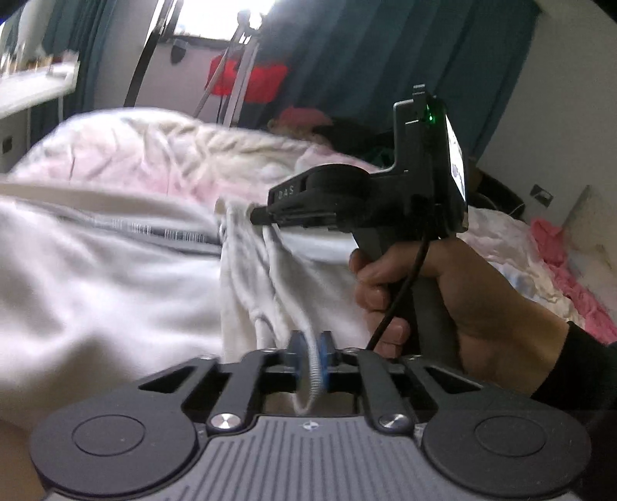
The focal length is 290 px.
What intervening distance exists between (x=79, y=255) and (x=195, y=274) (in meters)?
0.109

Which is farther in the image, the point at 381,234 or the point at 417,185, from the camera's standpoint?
the point at 381,234

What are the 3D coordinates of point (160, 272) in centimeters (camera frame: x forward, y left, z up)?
(20.9, 12.0, -0.4)

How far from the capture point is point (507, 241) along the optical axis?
682 mm

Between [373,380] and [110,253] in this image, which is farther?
[110,253]

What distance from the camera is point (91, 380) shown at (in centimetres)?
11.9

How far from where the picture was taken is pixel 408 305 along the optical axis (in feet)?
0.631

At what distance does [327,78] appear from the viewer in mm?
1356

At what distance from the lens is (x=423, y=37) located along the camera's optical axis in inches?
46.98

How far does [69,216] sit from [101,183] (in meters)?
0.082

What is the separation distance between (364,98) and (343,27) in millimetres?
459

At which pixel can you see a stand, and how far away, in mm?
(243, 81), 938 mm

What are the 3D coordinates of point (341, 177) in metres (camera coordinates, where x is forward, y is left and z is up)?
(0.183, -0.020, 0.059)

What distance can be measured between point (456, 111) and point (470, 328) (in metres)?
1.918

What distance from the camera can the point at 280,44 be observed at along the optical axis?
118.5cm

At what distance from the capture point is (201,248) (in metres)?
0.251

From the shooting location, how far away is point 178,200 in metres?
0.296

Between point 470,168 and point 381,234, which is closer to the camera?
point 381,234
